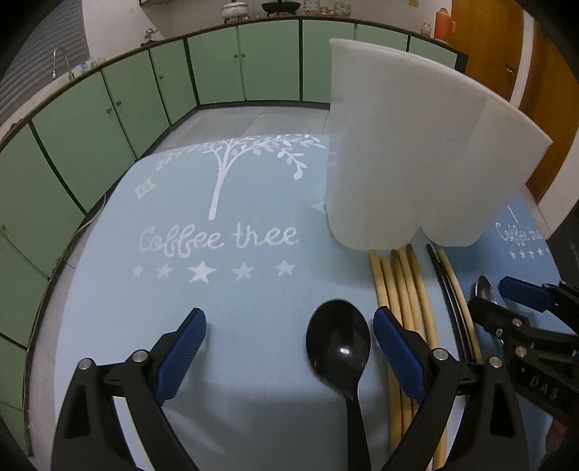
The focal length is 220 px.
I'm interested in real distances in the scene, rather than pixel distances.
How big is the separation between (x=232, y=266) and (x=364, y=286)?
0.287 ft

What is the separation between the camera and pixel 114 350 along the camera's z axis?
107 millimetres

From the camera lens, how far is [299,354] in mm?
112

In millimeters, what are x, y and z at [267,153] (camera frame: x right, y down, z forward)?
(-23, -94, 212)

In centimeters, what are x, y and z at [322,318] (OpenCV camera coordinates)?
(1.7, 3.7, 11.0)

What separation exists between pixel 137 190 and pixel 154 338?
167 mm

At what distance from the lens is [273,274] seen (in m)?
0.14

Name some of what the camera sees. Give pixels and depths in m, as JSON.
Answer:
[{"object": "black spoon", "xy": [338, 346], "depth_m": 0.098}, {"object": "light blue mat", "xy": [253, 308], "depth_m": 0.128}]

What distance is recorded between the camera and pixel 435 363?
0.198ft

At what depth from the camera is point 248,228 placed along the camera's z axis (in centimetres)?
16.1

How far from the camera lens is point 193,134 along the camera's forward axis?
1338 mm

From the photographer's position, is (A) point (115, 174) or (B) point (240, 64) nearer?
(A) point (115, 174)

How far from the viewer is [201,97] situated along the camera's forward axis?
1.54 m

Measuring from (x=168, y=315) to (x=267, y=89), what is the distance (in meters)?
1.82

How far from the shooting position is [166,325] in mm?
120

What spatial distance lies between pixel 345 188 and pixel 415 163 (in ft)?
0.14

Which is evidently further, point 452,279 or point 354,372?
point 452,279

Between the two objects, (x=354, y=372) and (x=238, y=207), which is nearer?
(x=354, y=372)
